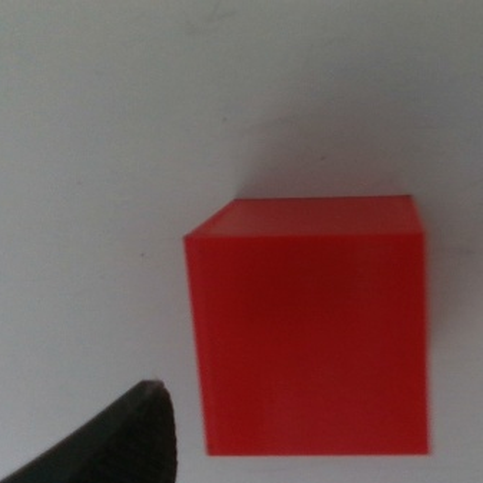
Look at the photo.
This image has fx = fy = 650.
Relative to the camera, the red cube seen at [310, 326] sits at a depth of 14 centimeters.
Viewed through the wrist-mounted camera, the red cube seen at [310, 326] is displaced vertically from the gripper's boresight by 1 centimeter up.
